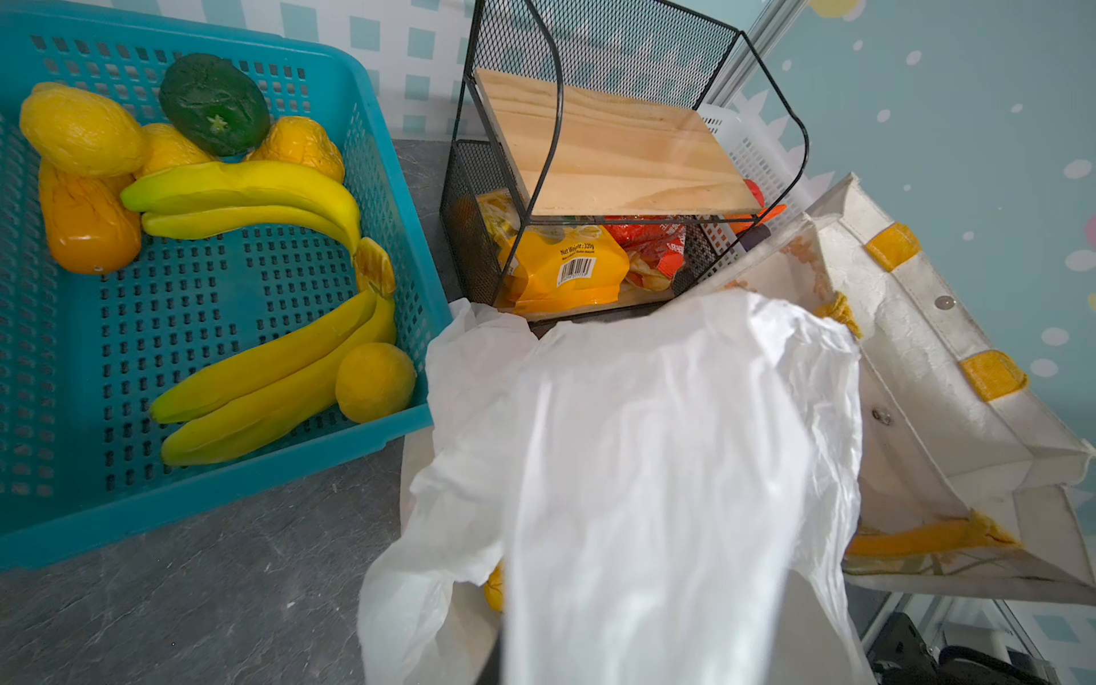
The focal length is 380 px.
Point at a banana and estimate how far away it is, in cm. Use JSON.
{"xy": [268, 362], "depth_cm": 28.4}
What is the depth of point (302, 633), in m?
0.254
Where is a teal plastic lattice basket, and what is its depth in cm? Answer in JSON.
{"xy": [100, 341], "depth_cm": 27.8}
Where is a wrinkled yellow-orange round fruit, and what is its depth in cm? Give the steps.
Position in the image: (298, 141)
Edges: (296, 163), (307, 118)
Apparent span = sqrt((307 - 296)^2 + (163 - 118)^2) = 46 px
True span ≈ 4.4 cm
Distance = focal length * true span / apparent span = 380 * 4.4 / 46 = 36.3 cm
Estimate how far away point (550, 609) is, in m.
0.067
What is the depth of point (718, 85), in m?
0.702
